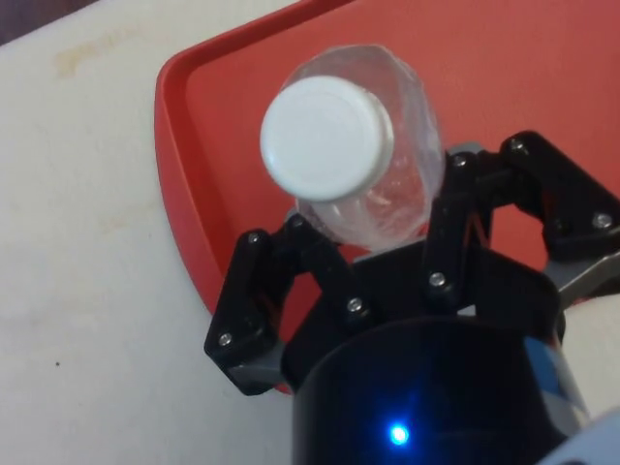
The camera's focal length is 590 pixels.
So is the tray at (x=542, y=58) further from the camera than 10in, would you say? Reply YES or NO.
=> YES
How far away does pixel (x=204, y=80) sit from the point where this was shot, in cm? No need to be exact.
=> 43cm
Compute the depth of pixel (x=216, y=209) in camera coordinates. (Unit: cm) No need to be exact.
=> 43cm
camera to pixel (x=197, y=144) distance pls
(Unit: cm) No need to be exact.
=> 43cm
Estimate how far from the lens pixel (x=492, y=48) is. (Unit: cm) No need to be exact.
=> 41cm
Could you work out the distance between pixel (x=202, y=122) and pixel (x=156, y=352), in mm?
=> 176mm
